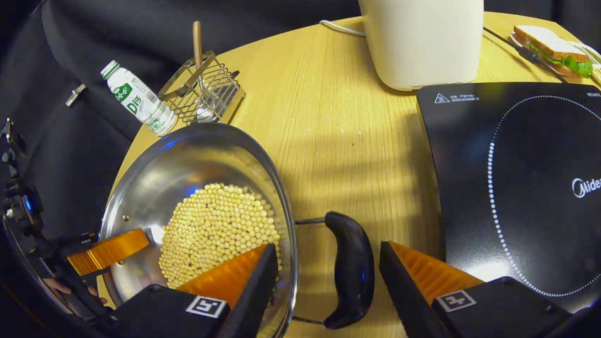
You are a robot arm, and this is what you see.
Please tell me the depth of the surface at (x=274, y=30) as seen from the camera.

521 millimetres

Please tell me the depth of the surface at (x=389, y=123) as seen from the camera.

230 millimetres

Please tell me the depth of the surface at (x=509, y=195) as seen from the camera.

105 millimetres

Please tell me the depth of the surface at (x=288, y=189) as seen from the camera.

238 millimetres

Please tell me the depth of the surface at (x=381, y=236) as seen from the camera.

177 millimetres

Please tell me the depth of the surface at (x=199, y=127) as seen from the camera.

221 millimetres

